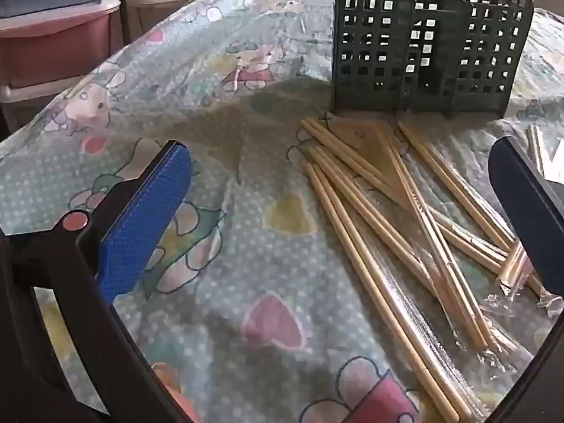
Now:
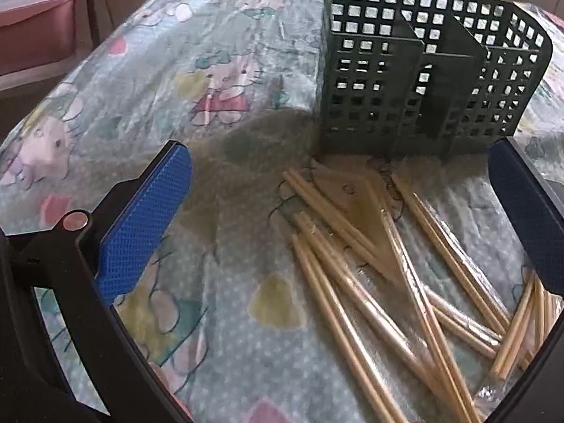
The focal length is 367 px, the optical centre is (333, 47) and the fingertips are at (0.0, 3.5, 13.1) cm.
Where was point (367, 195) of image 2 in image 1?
[376, 137]
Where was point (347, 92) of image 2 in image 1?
[354, 62]
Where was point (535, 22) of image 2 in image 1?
out of view
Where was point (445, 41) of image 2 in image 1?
[441, 13]
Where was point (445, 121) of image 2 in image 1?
[444, 78]
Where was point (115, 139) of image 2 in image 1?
[154, 100]
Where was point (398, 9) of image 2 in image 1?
out of view
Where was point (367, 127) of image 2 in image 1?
[375, 89]
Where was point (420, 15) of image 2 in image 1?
out of view
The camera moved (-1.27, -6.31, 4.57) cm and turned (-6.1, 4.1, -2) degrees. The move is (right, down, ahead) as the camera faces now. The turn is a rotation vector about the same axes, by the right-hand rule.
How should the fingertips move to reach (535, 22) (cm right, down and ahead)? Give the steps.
Same point in image 1: out of view, so can't triangulate
Depth by eye ≈ 26.7 cm
Right of the camera ≈ 16.5 cm
Down from the camera ≈ -2.0 cm
From the fingertips = (right, down, depth) - fingertips = (16.5, -2.0, 26.7) - (0.0, 3.5, 13.1) = (16.5, -5.5, 13.6) cm
If I closed now, would that point be between the fingertips? no
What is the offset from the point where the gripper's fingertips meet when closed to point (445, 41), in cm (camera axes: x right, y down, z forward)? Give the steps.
Same point in image 1: (441, 13)
Lens distortion: small
Without the rotation = (441, 13) rotated by (6.1, -4.1, 2) degrees = (416, -23)
Parallax in y = -23 - 41 = -64 px
Pixels from centre = -23 - 47 = -70 px
Depth = (focal length × move down - pixels from centre × move ahead) / parallax = (367 × (-6.31) - (-70) × 4.57) / (-64) = (-2315.77 - (-319.9)) / (-64) = -1995.87 / (-64) = 31.2 cm
Right of the camera ≈ 9.8 cm
Down from the camera ≈ -0.6 cm
From the fingertips = (right, down, depth) - fingertips = (9.8, -0.6, 31.2) - (0.0, 3.5, 13.1) = (9.8, -4.1, 18.1) cm
If I closed now, would that point be between the fingertips? no
